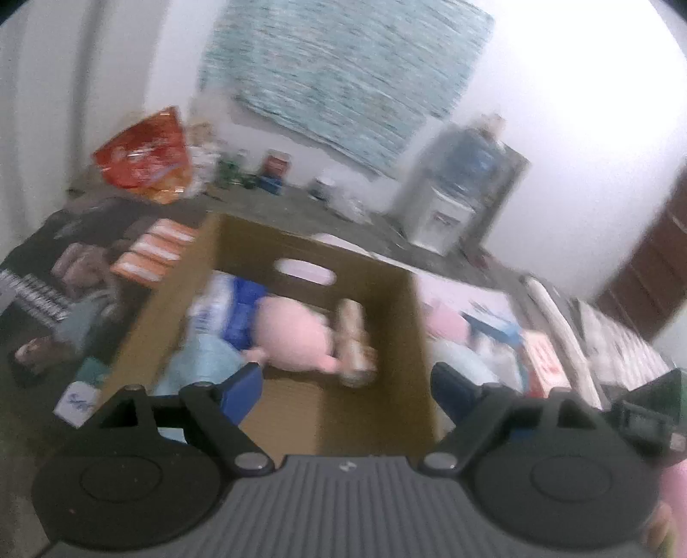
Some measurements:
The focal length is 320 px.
Pixel x=518, y=412 — depth?
A. 3 in
B. 2 in
A
Which is more close to camera, pixel x=434, y=163 or pixel x=232, y=37?
A. pixel x=434, y=163
B. pixel x=232, y=37
B
How far from the camera would you say pixel x=260, y=327 is?
A. 23 in
B. 14 in
B
Based on this photo, what's the distance between pixel x=495, y=208 and pixel x=518, y=412?
A. 37 in
B. 164 in
C. 78 in
D. 18 in
C
Looking at this photo, what's the depth of pixel x=540, y=119?
A. 127 in
B. 86 in
C. 58 in
C
Please compute the straight-line distance between pixel x=413, y=394 and pixel x=260, y=327.
A. 5 in
B. 7 in
B
Need the farther of pixel x=413, y=394 and pixel x=495, y=208 from the camera.
A. pixel x=413, y=394
B. pixel x=495, y=208
B
